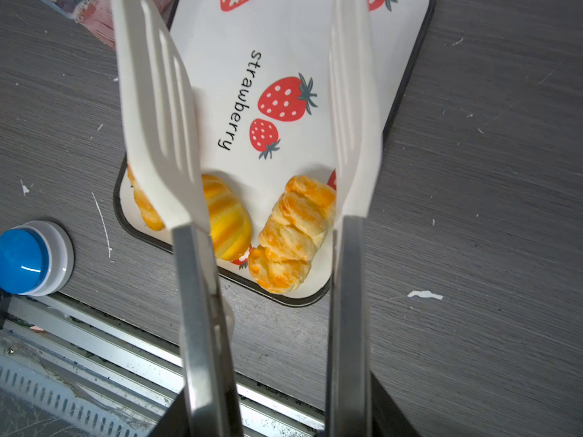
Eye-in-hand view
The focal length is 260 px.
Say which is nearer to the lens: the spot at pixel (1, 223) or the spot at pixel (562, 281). the spot at pixel (562, 281)
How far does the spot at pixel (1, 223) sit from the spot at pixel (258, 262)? 36 centimeters
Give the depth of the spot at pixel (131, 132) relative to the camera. 7 centimeters
